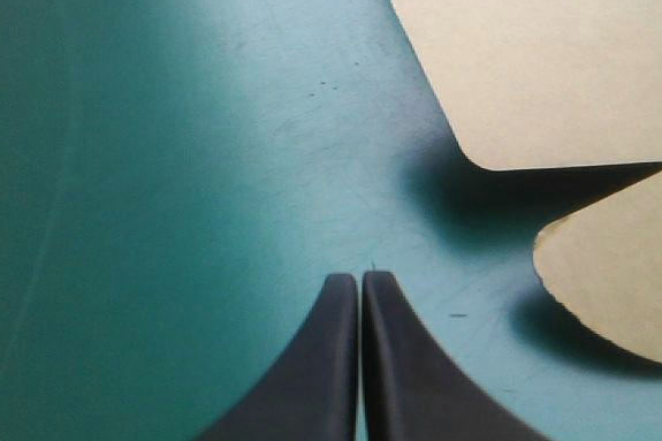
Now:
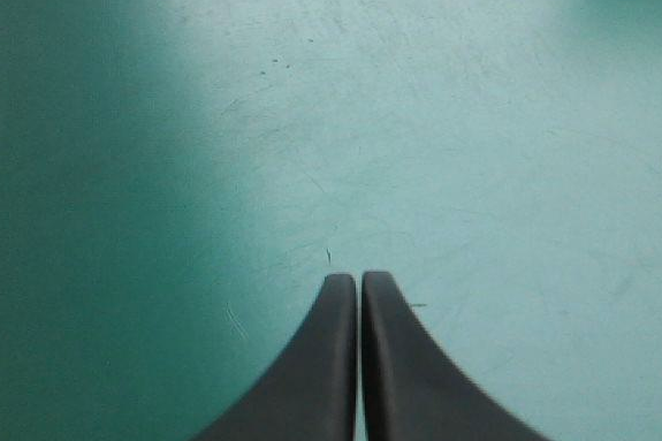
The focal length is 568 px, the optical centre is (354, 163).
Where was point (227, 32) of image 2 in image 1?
[278, 57]
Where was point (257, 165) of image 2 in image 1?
[306, 181]
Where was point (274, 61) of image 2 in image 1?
[322, 83]
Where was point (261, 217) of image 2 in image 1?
[311, 229]
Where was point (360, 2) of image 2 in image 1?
[403, 26]
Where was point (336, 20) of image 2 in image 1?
[380, 43]
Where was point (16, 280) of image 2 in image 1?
[92, 284]
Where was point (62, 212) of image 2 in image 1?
[132, 223]
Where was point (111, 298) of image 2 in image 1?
[176, 302]
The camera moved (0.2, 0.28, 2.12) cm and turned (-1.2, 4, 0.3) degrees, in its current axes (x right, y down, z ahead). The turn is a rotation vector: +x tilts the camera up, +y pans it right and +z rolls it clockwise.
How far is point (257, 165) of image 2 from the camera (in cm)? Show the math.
Same point in image 1: (306, 181)
Lens distortion: small
Corrected for the turn = (306, 181) rotated by (1.2, -4, -0.3) degrees = (266, 170)
Parallax in x = 266 − 257 = 9 px, too small to triangulate
Estimated depth ≈ 32.7 cm
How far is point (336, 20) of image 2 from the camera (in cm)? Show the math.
Same point in image 1: (380, 43)
Lens distortion: small
Corrected for the turn = (380, 43) rotated by (1.2, -4, -0.3) degrees = (340, 31)
Parallax in y = 31 − 20 = 11 px
Pixels from centre = 31 − 163 = -132 px
Depth = (focal length × move down − pixels from centre × move ahead) / parallax = (568 × 0.28 − (-132) × 2.12) / 11 = (159.04 − (-279.84)) / 11 = 438.88 / 11 = 39.9 cm
